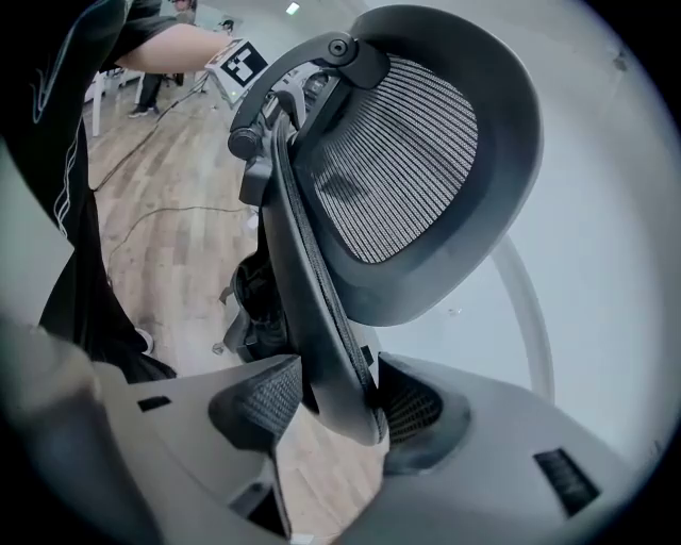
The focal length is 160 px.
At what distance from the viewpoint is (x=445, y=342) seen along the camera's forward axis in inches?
40.36

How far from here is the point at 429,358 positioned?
3.490 feet

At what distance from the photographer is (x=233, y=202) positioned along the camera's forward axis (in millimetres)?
1203

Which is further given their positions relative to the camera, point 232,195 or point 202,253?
point 232,195

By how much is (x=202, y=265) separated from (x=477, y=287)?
1.843 metres

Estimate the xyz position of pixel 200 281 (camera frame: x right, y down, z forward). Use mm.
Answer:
(-834, 58, 784)

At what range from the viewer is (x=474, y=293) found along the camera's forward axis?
0.949 metres

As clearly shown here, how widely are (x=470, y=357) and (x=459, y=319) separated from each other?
28.9 centimetres

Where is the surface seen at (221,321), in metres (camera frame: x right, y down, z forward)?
(-0.682, 0.290, 0.784)

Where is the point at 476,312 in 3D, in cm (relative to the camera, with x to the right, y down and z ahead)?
(95.8, 28.7, 91.8)

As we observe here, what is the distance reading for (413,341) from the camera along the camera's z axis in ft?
3.782

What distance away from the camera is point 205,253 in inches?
34.37

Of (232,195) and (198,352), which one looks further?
(232,195)

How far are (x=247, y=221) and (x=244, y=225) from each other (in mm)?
51

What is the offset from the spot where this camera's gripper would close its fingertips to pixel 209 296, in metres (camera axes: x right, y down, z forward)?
(-0.764, 0.092, 0.682)

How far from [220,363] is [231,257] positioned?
2.262 ft

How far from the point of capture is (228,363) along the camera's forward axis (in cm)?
70.5

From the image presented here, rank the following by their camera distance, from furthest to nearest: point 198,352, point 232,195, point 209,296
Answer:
point 232,195, point 209,296, point 198,352

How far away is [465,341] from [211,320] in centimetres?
164.9

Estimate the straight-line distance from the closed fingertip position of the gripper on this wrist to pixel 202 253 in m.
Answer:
1.170

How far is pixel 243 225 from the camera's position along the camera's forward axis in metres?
1.183

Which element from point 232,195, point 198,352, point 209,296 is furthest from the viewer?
point 232,195

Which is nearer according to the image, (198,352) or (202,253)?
(198,352)

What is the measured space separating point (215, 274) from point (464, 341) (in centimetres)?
175.4

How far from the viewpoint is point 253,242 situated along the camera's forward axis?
3.892 ft

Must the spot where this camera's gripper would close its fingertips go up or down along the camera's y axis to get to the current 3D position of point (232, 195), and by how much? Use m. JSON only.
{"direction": "up", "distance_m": 0.753}
